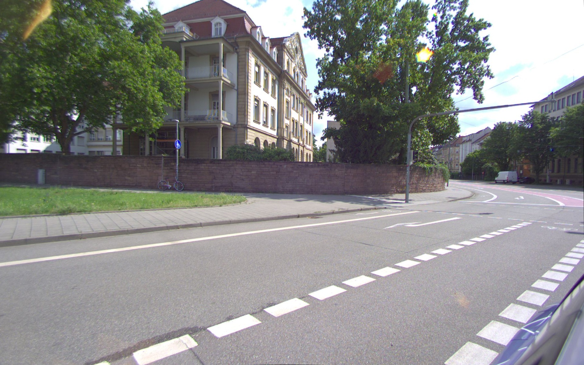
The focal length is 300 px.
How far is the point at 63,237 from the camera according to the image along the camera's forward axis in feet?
23.0

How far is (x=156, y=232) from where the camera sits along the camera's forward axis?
26.4ft

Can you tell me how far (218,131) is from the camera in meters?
30.6

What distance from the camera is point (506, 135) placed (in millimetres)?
77023

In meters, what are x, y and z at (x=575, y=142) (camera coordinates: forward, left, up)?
(47.66, -45.33, 5.55)

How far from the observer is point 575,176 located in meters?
61.4

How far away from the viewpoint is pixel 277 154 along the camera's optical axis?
71.3ft

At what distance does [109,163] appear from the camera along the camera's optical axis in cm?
2191

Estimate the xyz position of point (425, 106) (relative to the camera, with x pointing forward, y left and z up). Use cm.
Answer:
(2437, -1111, 561)

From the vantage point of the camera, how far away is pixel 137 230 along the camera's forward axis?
803cm

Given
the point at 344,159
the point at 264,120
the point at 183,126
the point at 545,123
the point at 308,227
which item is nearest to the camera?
the point at 308,227

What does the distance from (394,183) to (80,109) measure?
27.3 m

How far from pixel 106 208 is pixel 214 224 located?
13.1ft

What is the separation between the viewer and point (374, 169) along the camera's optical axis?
23658 millimetres

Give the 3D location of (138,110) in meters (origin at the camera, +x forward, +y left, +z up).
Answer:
(22.79, 11.29, 4.94)

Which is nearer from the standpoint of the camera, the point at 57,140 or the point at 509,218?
the point at 509,218

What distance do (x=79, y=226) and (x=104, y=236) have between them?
97 centimetres

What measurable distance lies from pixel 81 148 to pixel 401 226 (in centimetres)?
7571

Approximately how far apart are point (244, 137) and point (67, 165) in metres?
16.0

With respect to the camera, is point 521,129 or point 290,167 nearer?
point 290,167

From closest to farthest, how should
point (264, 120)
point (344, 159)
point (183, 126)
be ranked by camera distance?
point (344, 159), point (183, 126), point (264, 120)

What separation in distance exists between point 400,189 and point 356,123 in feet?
21.3

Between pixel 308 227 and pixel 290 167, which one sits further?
pixel 290 167
